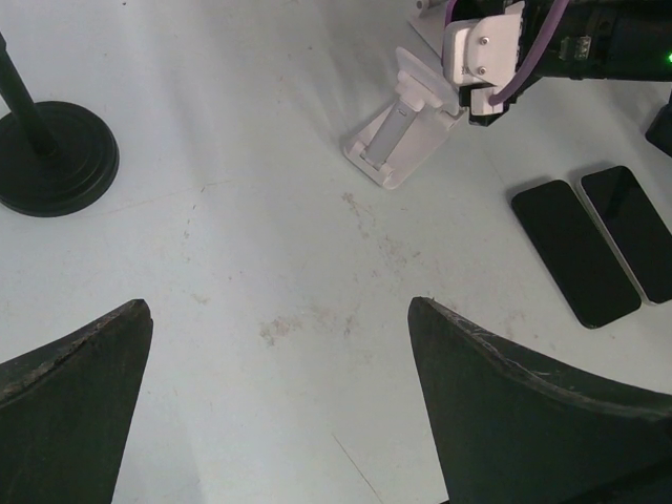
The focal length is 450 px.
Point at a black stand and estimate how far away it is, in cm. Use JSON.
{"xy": [48, 160], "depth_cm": 38.5}
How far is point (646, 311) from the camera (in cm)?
43.6
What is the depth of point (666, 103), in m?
0.548
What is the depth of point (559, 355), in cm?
40.6
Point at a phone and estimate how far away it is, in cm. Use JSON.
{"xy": [568, 240], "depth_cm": 44.3}
